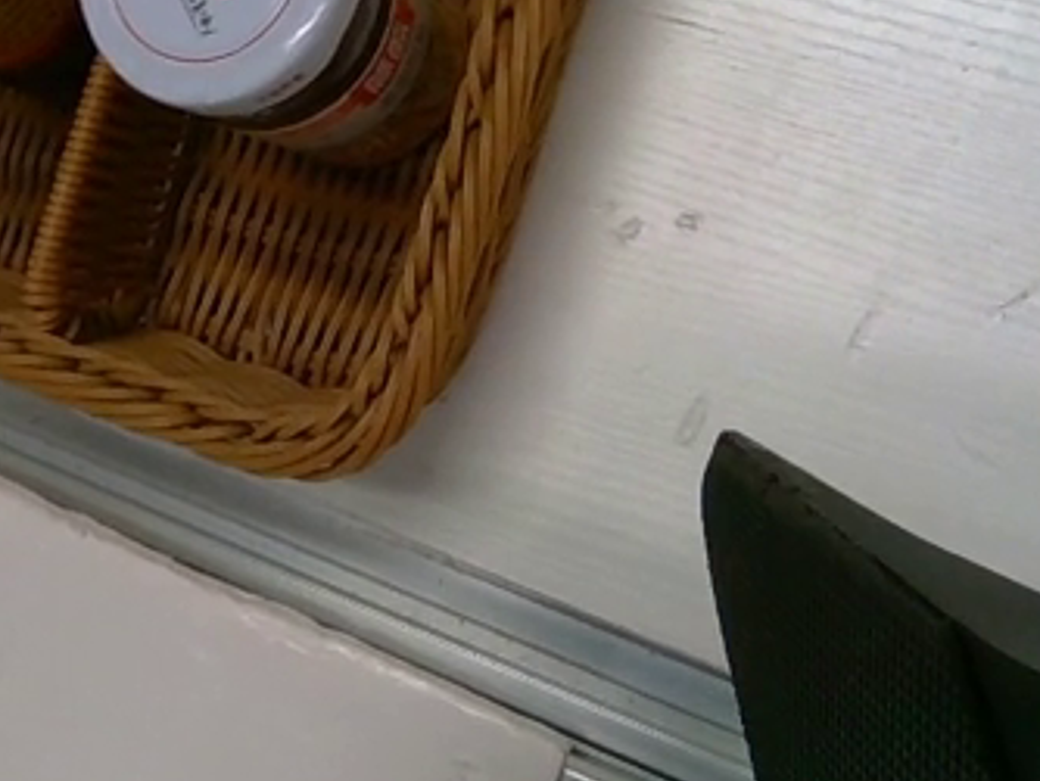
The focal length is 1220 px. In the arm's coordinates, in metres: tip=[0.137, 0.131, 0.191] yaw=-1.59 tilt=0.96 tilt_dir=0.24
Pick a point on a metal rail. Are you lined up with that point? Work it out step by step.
Metal rail: pixel (421, 570)
Spot straight below the gripper: (608, 407)
Gap right in the image ~ -0.052 m
Gap up in the image ~ -0.047 m
Image right, in the arm's axes = (cos(yaw), sin(yaw)) = (cos(-1.59), sin(-1.59)) = (-0.019, -1.000)
Image up, in the arm's axes = (-sin(yaw), cos(yaw)) = (1.000, -0.019)
Move = gap right * image right + gap up * image up = -0.052 * (-0.019, -1.000) + (-0.047) * (1.000, -0.019) = (-0.046, 0.053) m
Goal = tip + move = (0.137, 0.131) + (-0.046, 0.053) = (0.091, 0.184) m
Distance to move = sqrt((-0.046)**2 + 0.053**2) = 0.070 m
Lined up (within 0.02 m)? 0.070 >= 0.02, so no
